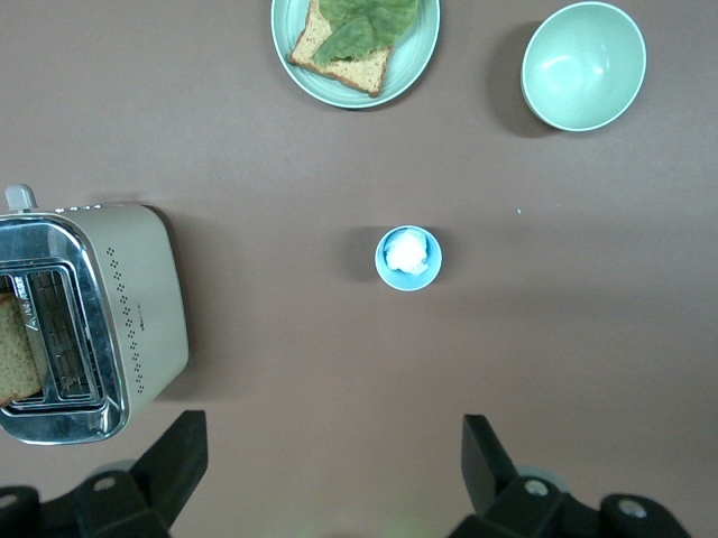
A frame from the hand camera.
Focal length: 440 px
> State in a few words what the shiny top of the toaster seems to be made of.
chrome or polished metal
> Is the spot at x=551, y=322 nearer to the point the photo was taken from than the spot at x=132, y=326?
Nope
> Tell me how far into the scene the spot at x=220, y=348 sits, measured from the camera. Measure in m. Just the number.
0.630
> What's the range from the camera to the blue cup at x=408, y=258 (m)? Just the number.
0.549
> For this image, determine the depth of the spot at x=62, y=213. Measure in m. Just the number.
0.441
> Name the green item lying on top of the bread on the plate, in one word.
lettuce
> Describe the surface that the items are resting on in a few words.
plain grayish-brown tabletop
